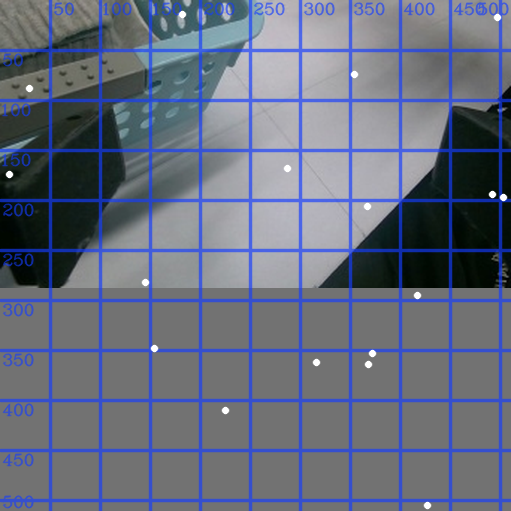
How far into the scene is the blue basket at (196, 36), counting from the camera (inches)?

about 5.0 in

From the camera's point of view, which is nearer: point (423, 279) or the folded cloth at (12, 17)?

the folded cloth at (12, 17)

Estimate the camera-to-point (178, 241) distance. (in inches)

about 6.5 in

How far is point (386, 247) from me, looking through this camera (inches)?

about 10.9 in

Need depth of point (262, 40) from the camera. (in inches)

about 10.4 in

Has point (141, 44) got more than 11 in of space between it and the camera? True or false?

false

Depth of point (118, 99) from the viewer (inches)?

about 4.5 in

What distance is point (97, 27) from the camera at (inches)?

about 6.8 in

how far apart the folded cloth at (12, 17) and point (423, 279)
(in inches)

about 12.9 in

